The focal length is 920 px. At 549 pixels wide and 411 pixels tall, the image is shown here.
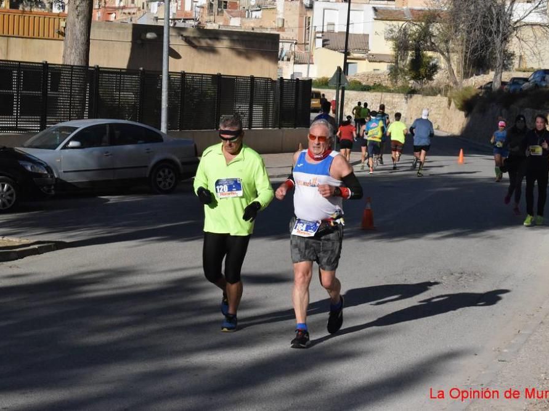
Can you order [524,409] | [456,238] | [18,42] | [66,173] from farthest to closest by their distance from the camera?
[18,42], [66,173], [456,238], [524,409]

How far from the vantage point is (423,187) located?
73.0 ft

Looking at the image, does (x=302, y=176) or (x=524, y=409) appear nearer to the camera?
(x=524, y=409)

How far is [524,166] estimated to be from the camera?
614 inches

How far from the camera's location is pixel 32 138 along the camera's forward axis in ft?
60.5

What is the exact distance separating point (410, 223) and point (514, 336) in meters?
7.68

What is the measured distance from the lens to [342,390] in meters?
6.30

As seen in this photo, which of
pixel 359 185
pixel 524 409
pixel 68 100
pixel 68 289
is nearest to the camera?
pixel 524 409

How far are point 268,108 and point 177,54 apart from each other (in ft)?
14.6

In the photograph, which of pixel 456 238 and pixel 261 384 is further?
pixel 456 238

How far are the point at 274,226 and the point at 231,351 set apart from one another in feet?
25.4

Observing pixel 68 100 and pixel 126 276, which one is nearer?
pixel 126 276

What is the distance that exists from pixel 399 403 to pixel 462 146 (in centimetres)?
4052

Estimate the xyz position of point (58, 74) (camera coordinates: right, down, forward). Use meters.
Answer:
(-5.53, -3.36, 23.43)

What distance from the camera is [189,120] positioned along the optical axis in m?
28.2

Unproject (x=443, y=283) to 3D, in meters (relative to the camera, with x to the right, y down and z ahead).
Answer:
(1.95, 0.90, 10.62)

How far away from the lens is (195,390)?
6125 mm

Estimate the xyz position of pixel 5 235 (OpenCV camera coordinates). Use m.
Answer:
(-3.89, 0.43, 13.18)

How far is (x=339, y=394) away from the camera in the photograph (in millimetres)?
6199

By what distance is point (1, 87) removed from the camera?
72.7 ft

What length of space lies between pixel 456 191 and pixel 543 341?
14.1 metres

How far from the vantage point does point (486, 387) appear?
6460 millimetres

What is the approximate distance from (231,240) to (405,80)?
7261 cm
